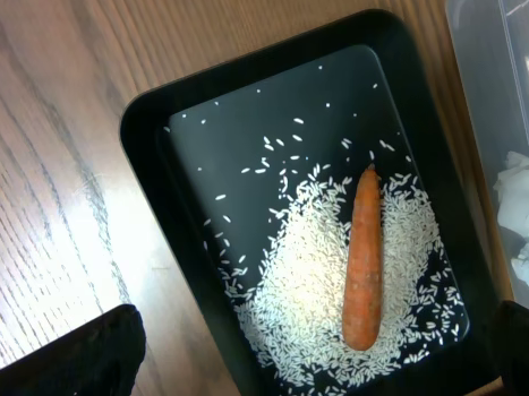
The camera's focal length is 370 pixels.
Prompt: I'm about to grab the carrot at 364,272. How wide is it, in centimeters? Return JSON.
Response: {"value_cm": 2.3}

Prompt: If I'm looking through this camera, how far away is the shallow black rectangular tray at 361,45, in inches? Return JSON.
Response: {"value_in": 10.3}

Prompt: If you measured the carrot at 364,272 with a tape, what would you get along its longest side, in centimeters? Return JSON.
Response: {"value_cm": 12.9}

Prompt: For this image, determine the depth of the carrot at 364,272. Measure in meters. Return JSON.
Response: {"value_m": 0.256}

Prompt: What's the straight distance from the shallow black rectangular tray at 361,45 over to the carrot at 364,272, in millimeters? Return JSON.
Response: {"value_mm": 160}

